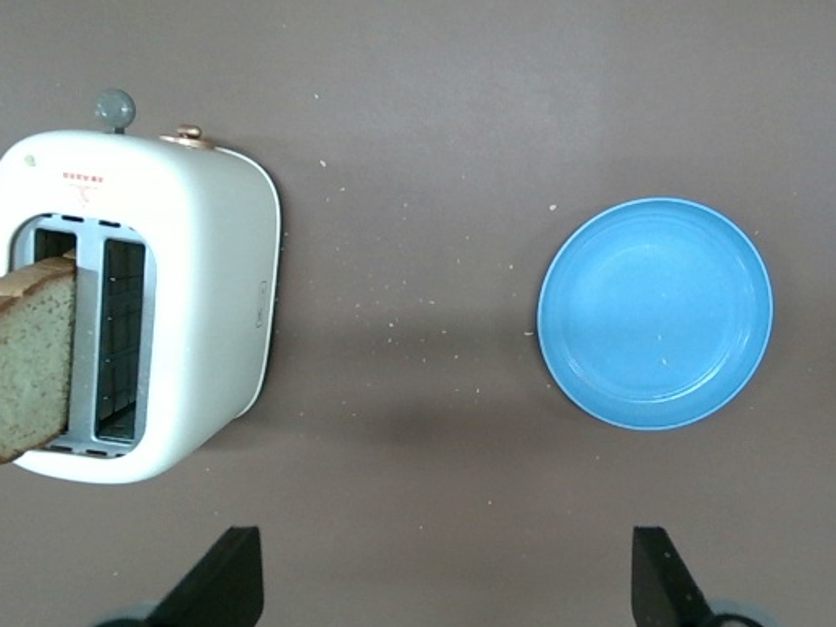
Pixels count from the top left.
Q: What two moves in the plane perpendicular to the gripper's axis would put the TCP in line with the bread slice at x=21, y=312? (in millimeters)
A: left: 245 mm / up: 41 mm
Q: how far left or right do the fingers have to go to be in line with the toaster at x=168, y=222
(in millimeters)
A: left: 182 mm
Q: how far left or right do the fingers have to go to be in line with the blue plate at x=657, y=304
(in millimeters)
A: right: 155 mm
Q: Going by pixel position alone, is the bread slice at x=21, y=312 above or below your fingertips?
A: above
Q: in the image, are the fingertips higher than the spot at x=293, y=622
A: yes
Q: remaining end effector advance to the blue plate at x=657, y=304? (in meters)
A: 0.380 m
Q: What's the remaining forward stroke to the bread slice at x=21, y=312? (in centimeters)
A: 17.8 cm
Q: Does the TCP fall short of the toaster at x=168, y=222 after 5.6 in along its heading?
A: yes
